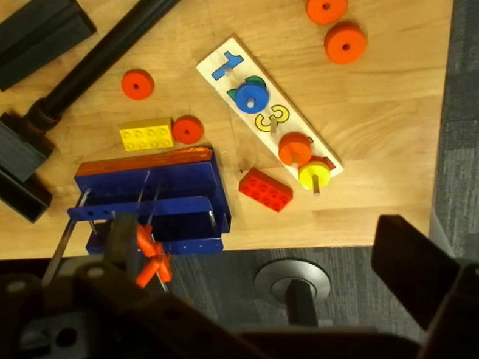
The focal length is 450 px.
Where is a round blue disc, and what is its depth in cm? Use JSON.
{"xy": [251, 93], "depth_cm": 49.5}
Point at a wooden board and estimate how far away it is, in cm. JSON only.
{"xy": [292, 124], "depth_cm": 52.0}
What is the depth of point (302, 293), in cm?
156.3
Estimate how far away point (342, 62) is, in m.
0.457
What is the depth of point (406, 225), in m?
0.143
